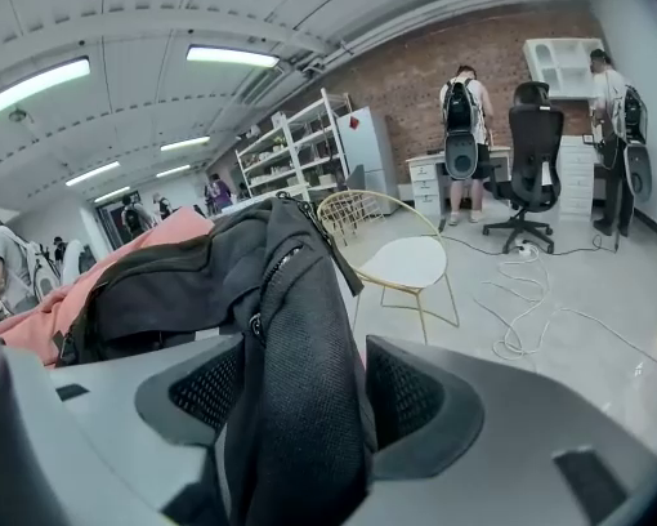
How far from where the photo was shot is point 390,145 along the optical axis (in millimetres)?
2716

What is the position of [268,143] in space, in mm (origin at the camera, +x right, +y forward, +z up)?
(-1287, 3714, 2652)

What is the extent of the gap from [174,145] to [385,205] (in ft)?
15.21

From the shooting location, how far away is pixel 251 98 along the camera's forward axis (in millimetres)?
2844

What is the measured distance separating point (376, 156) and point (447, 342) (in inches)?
91.91

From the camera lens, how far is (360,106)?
2613 millimetres

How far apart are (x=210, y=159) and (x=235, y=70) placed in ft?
10.95

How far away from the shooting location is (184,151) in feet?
13.20

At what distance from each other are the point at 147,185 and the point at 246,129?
318.9cm

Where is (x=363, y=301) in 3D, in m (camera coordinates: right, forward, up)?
(0.253, 1.386, -0.271)

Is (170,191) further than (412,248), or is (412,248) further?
(170,191)

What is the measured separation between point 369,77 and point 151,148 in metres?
5.22

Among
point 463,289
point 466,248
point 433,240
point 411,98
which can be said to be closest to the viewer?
point 433,240

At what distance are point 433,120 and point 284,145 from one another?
105.27 inches

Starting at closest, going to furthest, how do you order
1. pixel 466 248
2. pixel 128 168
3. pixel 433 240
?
pixel 433 240 → pixel 466 248 → pixel 128 168

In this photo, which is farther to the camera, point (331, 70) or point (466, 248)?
point (331, 70)

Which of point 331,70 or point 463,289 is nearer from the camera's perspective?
point 463,289

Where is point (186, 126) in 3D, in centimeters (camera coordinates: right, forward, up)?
(-322.7, 313.3, 312.7)

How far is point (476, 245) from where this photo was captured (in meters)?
1.53

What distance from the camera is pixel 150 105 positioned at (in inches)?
69.61

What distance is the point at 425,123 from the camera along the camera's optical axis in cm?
226.8

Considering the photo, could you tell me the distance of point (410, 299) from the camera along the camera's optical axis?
1.25 m

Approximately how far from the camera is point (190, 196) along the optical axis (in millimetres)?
4545
